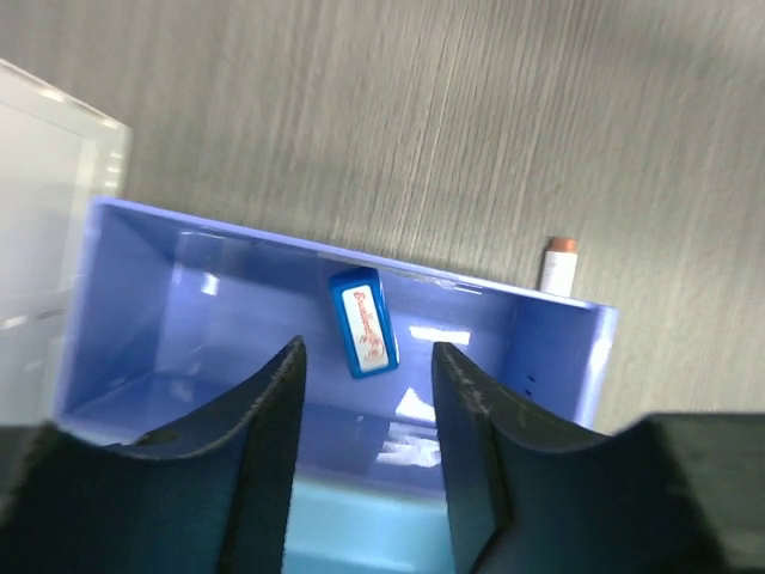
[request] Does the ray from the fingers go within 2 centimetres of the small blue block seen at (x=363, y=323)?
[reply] yes
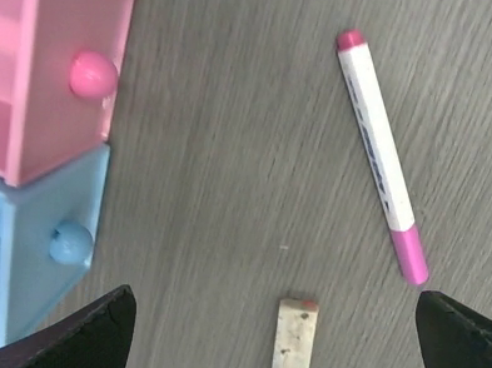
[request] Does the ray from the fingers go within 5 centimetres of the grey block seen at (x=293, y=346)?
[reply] no
